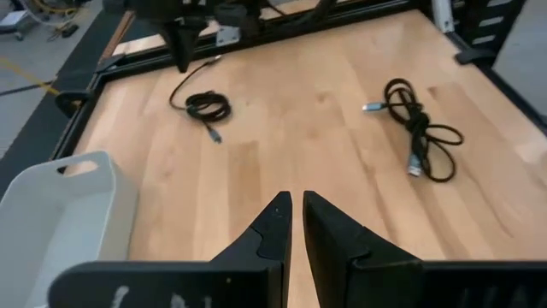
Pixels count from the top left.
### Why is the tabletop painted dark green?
It isn't; it's light brown wood.

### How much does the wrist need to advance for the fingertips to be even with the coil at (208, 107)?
411 millimetres along the approach axis.

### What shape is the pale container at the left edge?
It looks like an open rectangular bin with rounded corners and a handle hole.

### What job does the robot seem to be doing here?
Probably putting cables into a bin.

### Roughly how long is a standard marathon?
About 42 kilometres, or 26 miles.

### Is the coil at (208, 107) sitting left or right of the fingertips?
For the coil at (208, 107), it's left.

